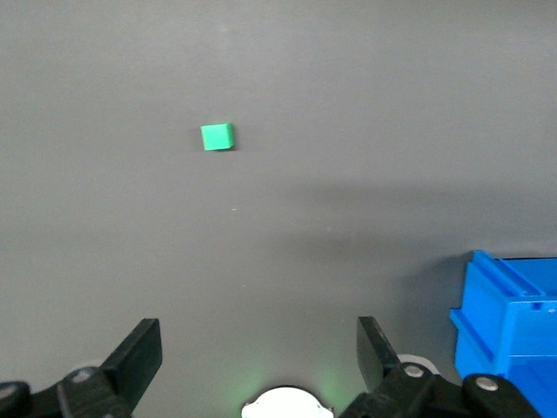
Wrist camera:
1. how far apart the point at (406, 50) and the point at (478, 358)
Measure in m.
about 0.482 m
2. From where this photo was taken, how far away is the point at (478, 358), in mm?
about 529 mm
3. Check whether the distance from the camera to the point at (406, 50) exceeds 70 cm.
no
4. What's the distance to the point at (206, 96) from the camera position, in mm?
about 505 mm
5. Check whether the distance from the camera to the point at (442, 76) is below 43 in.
yes
